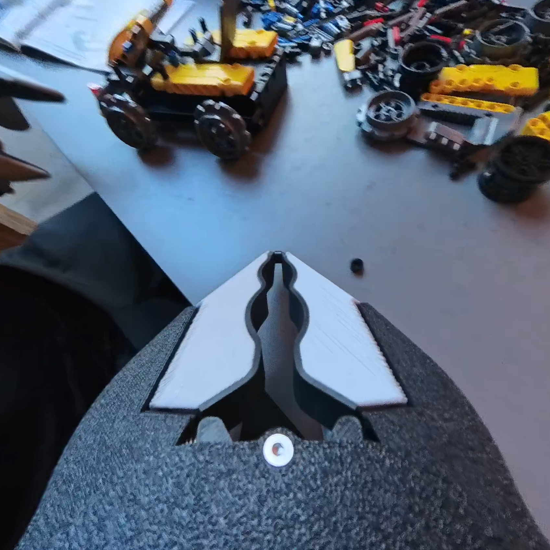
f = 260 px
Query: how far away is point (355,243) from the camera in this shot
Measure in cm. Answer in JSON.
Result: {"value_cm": 15.9}
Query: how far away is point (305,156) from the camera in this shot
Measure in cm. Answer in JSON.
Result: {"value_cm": 19.2}
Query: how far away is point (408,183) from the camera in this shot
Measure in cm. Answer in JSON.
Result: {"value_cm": 16.8}
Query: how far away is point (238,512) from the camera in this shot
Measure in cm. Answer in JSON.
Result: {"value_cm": 4.3}
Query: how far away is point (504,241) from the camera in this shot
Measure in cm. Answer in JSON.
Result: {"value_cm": 14.3}
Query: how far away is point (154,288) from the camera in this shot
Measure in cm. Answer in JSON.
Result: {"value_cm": 29.2}
